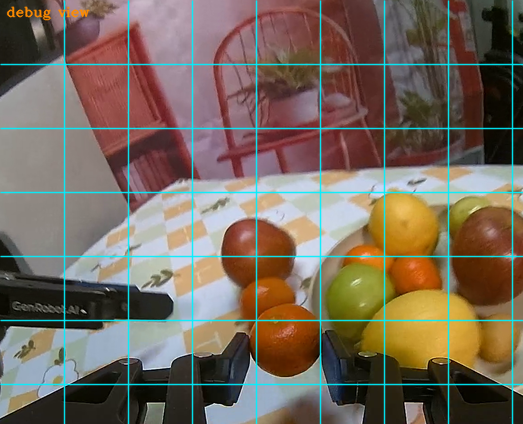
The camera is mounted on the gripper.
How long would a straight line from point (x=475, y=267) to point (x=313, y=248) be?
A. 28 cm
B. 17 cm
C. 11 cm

B.

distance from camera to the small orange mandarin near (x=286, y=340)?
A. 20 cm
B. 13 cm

B.

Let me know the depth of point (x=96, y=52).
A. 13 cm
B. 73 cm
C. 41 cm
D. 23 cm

B.

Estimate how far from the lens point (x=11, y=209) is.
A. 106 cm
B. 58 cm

A.

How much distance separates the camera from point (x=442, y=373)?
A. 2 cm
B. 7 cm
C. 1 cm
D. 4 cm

B.

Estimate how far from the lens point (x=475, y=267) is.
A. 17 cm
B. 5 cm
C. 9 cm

A.

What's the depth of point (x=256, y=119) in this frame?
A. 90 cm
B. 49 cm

A.

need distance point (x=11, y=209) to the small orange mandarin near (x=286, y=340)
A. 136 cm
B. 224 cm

A.

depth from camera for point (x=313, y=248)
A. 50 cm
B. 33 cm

B.

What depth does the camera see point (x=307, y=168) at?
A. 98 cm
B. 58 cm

A.

